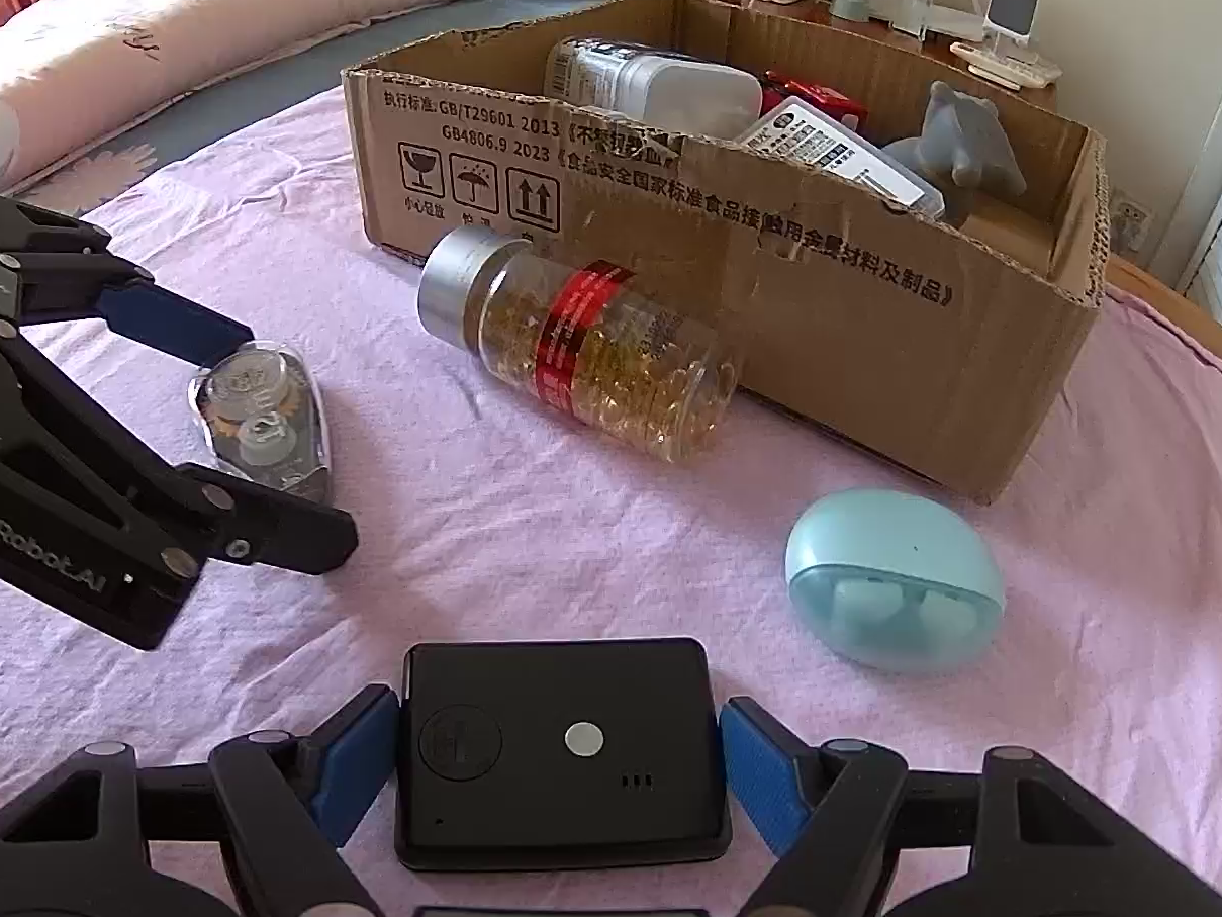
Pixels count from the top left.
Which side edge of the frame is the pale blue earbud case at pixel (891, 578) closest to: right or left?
Right.
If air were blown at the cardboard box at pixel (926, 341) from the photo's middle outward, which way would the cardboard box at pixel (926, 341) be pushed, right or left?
Right.
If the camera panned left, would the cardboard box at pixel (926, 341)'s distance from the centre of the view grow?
Yes.
